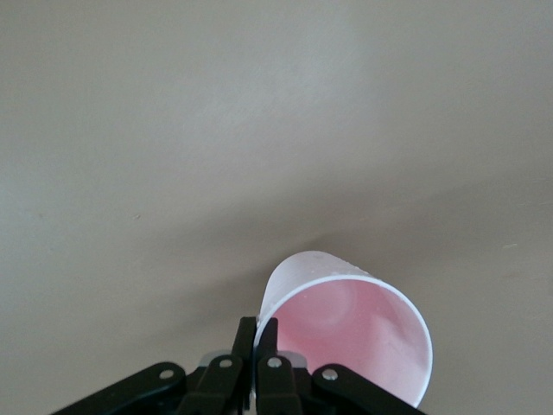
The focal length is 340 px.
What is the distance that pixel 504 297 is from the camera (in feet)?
1.06

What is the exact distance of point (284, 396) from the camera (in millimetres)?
92

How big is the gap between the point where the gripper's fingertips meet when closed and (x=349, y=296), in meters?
0.08

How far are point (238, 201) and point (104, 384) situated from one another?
23.4 cm

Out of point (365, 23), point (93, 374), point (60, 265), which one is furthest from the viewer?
point (93, 374)

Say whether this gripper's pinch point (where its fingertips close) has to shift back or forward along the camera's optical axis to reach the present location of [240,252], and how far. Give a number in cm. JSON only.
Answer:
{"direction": "forward", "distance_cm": 14.9}

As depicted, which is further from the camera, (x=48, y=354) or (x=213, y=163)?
(x=48, y=354)

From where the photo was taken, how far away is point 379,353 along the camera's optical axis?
174 mm

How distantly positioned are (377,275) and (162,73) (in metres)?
0.27

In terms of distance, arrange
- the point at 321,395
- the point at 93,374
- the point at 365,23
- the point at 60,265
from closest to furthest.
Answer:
1. the point at 321,395
2. the point at 365,23
3. the point at 60,265
4. the point at 93,374

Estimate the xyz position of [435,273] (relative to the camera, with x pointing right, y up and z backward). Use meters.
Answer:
(0.149, -0.059, -0.318)

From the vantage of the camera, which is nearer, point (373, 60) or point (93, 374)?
point (373, 60)

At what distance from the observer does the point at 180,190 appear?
0.30m

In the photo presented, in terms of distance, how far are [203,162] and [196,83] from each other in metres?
0.07

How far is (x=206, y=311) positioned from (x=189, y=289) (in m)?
0.03

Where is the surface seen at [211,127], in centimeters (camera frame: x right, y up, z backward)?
(-5.9, 7.3, -29.2)

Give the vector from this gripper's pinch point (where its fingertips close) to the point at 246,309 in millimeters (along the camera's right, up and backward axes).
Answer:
(-21, -32, -158)

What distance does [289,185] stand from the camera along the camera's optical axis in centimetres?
30.2

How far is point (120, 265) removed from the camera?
0.31 meters

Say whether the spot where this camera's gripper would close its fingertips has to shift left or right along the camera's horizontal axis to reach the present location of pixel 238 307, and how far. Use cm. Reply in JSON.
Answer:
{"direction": "left", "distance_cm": 2.9}

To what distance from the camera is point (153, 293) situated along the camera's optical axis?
31.9 cm

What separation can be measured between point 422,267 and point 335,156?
135mm

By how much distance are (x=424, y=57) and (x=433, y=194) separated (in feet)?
0.39

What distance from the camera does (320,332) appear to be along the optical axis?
0.722ft

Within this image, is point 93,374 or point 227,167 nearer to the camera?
point 227,167

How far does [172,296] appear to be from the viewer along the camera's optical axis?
320 mm

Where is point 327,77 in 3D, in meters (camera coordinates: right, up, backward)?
(0.042, 0.115, -0.286)
